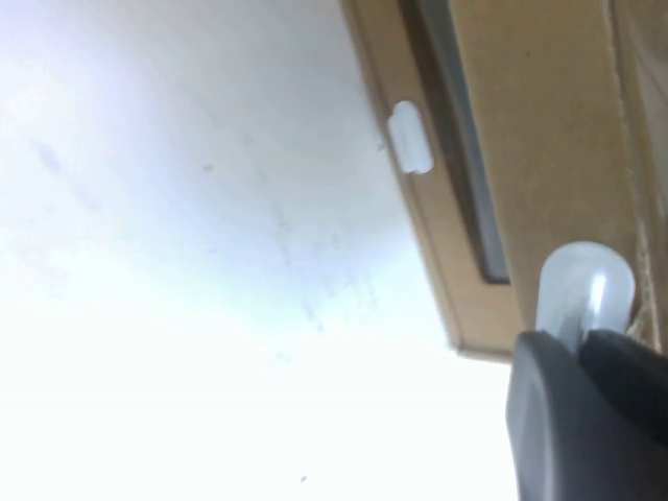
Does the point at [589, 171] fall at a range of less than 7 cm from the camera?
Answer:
No
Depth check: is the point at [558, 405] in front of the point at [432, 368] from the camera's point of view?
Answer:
Yes
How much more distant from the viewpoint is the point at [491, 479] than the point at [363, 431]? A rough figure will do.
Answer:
9 cm
